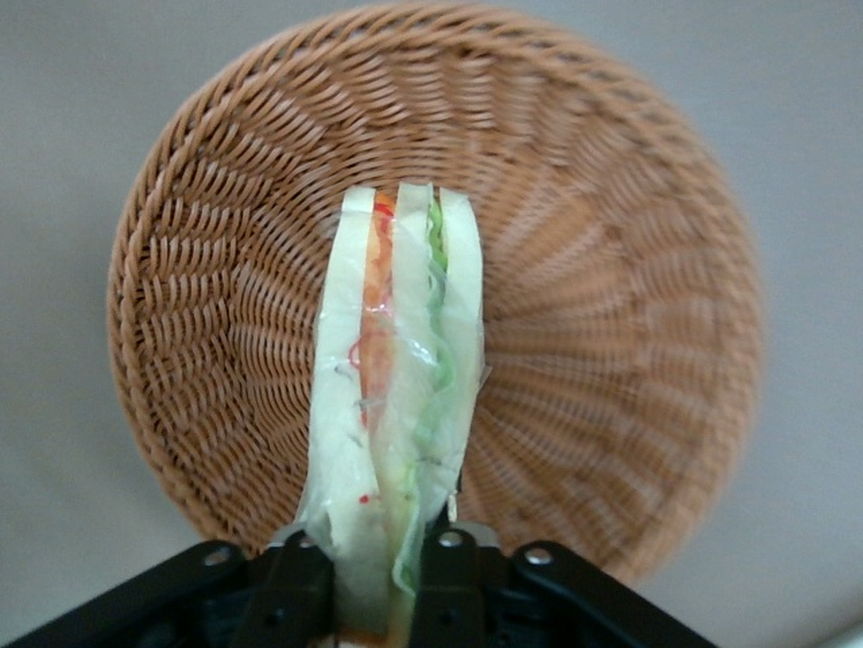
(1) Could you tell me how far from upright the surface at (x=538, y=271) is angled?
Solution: Roughly 88 deg
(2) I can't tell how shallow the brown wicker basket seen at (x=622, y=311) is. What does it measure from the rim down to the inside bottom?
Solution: Roughly 50mm
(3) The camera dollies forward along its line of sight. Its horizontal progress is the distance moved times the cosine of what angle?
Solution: Roughly 75 deg
